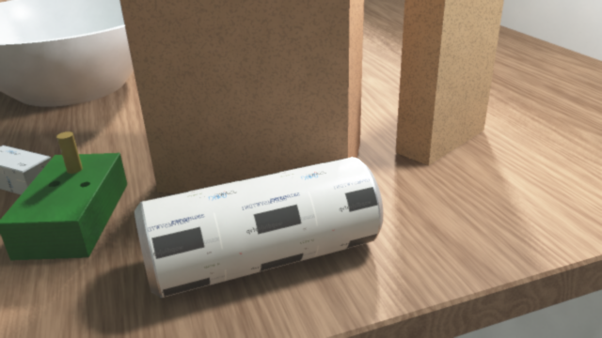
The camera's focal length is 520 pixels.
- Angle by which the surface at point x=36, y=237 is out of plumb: 0°
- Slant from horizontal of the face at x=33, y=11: 65°
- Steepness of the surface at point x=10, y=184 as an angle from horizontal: 90°
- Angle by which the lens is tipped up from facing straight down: 60°
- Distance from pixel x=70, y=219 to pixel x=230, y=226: 10.8 cm
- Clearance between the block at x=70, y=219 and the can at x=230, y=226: 3.9 cm
